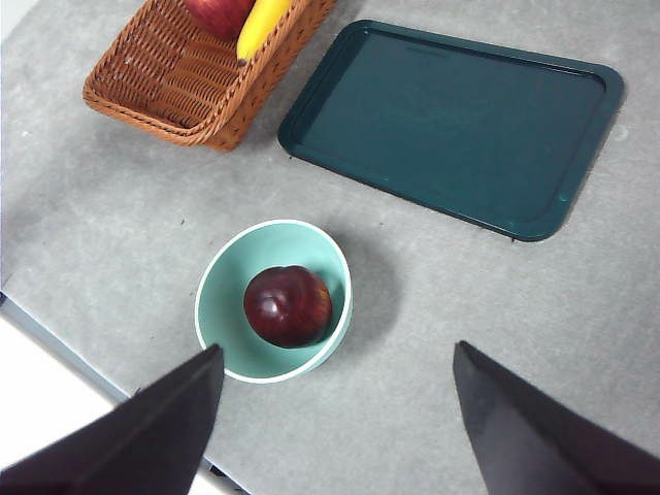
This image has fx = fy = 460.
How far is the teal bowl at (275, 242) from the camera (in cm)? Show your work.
True size ≈ 12.5 cm
Edge pixels: (273, 221), (273, 382)
Size in the image = 382 − 221 = 161 px
Depth = focal length × true size / size in the image = 460 × 12.5 / 161 = 35.7 cm
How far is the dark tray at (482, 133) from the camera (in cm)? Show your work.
True size ≈ 26.5 cm
Edge pixels: (320, 65), (589, 162)
Size in the image = √((589 − 320)² + (162 − 65)²) = 286 px
Depth = focal length × true size / size in the image = 460 × 26.5 / 286 = 42.6 cm
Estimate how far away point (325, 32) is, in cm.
49.4
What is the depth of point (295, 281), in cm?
33.4
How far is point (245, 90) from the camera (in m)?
0.414
